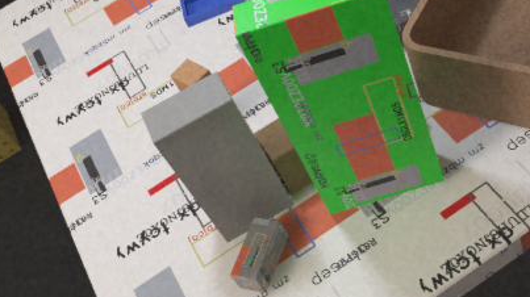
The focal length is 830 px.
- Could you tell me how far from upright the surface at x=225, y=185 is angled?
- 0 deg
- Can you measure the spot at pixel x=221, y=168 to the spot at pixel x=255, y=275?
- 3.6 inches
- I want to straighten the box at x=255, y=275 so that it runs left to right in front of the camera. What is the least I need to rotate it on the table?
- 68 deg
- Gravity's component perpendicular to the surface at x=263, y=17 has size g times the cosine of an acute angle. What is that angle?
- 0 deg
